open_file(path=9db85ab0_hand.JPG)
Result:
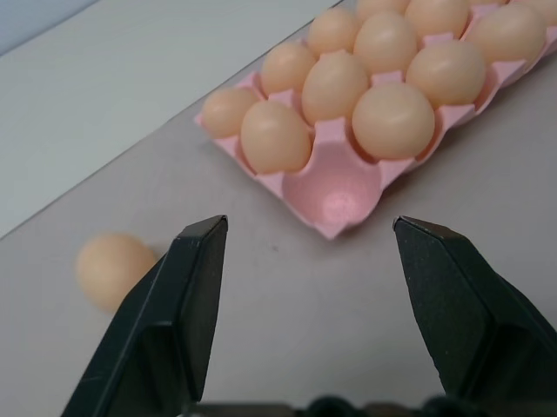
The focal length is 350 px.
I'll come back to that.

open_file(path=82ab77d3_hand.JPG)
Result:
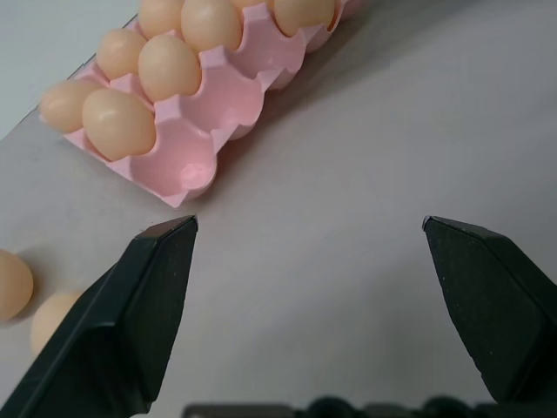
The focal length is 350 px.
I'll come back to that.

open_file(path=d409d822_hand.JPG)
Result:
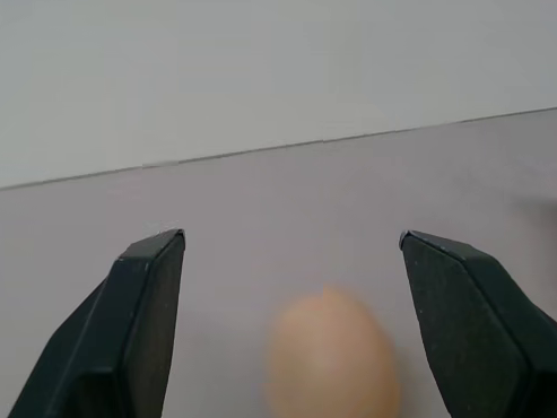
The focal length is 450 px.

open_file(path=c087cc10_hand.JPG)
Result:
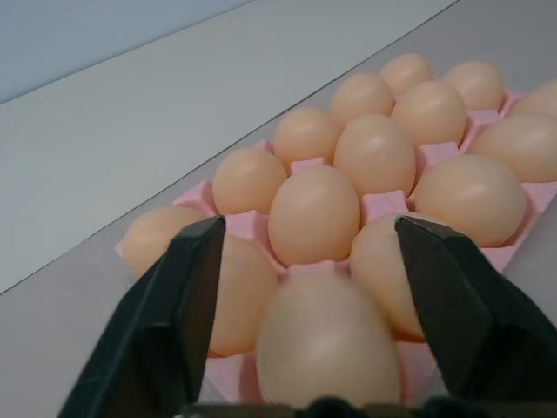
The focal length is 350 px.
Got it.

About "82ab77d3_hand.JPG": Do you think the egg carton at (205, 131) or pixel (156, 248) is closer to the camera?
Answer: pixel (156, 248)
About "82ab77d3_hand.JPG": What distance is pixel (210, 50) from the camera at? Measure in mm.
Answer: 208
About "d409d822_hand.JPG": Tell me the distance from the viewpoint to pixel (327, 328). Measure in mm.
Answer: 122
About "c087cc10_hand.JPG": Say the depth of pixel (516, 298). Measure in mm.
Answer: 65
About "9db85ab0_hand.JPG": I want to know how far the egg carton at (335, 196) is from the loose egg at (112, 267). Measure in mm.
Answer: 118
